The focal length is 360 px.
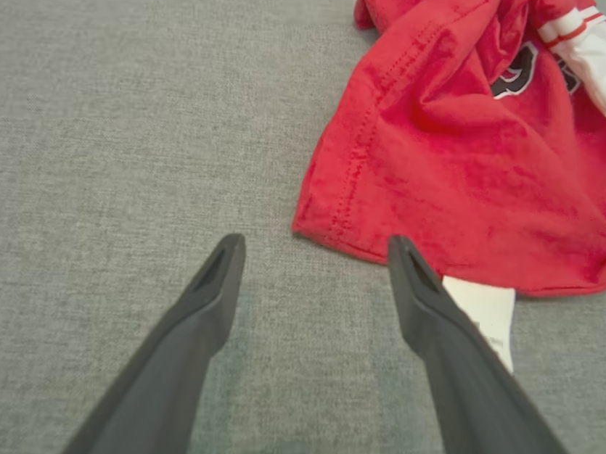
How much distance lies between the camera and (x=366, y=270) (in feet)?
0.44

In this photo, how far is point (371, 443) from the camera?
0.353ft

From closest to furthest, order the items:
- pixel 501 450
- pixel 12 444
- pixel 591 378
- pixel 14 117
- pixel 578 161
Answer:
pixel 501 450 → pixel 12 444 → pixel 591 378 → pixel 14 117 → pixel 578 161

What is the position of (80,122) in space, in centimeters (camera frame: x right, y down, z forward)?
(-9.4, -4.5, 14.9)

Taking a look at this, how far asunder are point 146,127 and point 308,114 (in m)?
0.07

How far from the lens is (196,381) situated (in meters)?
0.07

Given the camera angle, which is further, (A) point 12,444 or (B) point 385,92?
(B) point 385,92

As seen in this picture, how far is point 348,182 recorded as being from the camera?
13.3cm

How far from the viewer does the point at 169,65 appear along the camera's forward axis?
17.4 cm

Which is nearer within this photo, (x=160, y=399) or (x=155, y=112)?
(x=160, y=399)

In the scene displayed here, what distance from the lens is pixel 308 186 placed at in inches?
5.20

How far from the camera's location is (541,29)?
0.18 meters

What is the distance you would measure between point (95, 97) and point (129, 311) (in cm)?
10.3

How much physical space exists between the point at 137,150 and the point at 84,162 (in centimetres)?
2.0

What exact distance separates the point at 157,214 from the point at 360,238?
77mm

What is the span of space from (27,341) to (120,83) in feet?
0.39

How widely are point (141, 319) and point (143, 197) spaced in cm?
4.7

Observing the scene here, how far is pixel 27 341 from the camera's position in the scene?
107 millimetres

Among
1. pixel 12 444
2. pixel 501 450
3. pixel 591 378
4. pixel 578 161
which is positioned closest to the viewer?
pixel 501 450

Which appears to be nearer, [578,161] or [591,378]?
[591,378]

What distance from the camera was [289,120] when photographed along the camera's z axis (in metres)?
0.17

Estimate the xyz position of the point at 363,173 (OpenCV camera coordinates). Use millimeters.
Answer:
(24, -21, 136)

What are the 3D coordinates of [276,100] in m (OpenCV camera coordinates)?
(-0.013, -0.062, 0.172)
